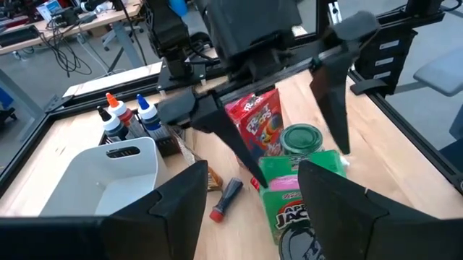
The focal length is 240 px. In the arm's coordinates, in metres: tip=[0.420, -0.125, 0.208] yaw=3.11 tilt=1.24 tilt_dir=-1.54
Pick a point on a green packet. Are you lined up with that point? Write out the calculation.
Green packet: at (283, 204)
Going straight down, the gripper lands: below the picture
Gap right in the picture ≈ 0.015 m
Gap up in the picture ≈ 0.051 m
Picture right, in the arm's axes = (cos(yaw), sin(yaw)) = (cos(3.11), sin(3.11)) = (-1.000, 0.032)
Picture up, in the arm's axes = (-sin(yaw), cos(yaw)) = (-0.032, -1.000)
Move = gap right · picture right + gap up · picture up = 0.015 · (-1.000, 0.032) + 0.051 · (-0.032, -1.000) = (-0.017, -0.051) m
New position = tip + move = (0.420, -0.125) + (-0.017, -0.051) = (0.403, -0.176) m
Length of the move = √((-0.017)² + (-0.051)²) = 0.054 m
Lined up (within 0.02 m)? 0.054 ≥ 0.02, so no
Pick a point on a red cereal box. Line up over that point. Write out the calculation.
Red cereal box: at (255, 112)
Going straight down, the gripper lands: below the picture
Gap right in the picture ≈ 0.001 m
Gap up in the picture ≈ 0.167 m
Picture right, in the arm's axes = (cos(yaw), sin(yaw)) = (cos(3.11), sin(3.11)) = (-1.000, 0.032)
Picture up, in the arm's axes = (-sin(yaw), cos(yaw)) = (-0.032, -1.000)
Move = gap right · picture right + gap up · picture up = 0.001 · (-1.000, 0.032) + 0.167 · (-0.032, -1.000) = (-0.006, -0.167) m
New position = tip + move = (0.420, -0.125) + (-0.006, -0.167) = (0.414, -0.292) m
Length of the move = √((-0.006)² + (-0.167)²) = 0.167 m
Lined up before moving (within 0.02 m)? 0.167 ≥ 0.02, so no
